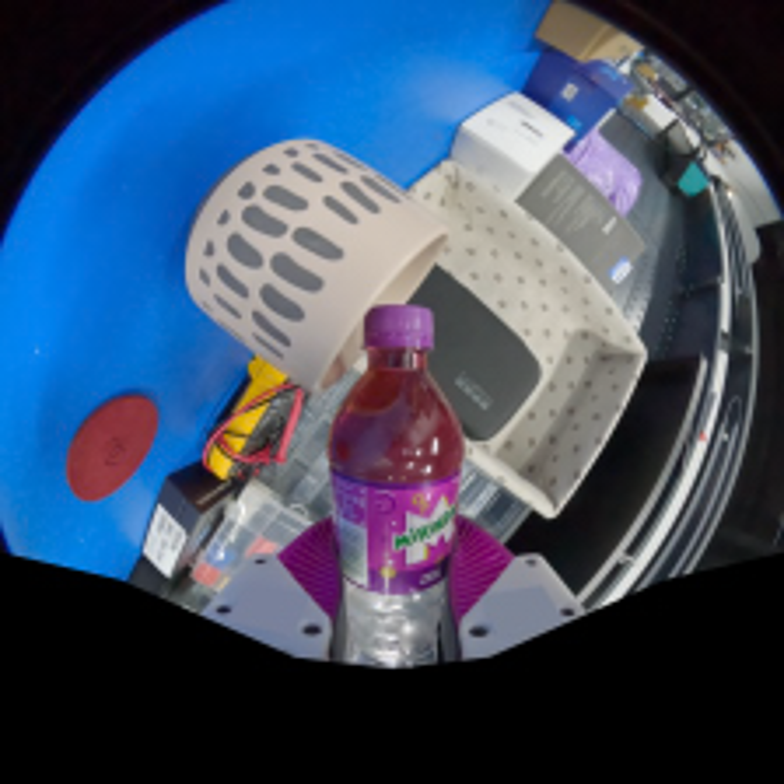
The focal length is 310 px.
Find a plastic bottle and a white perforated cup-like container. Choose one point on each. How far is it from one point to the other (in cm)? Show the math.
Plastic bottle: at (390, 456), depth ~ 9.7 cm
White perforated cup-like container: at (309, 239), depth ~ 8.2 cm
Offset in the image plane ~ 7.1 cm
Depth offset = 9.7 - 8.2 = 1.5 cm
Straight-line distance = sqrt(offset in the image plane**2 + depth offset**2) = sqrt(7.1**2 + 1.5**2) = 7.3 cm
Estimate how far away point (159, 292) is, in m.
0.103
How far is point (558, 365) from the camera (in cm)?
35.7
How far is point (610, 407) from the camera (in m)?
0.297
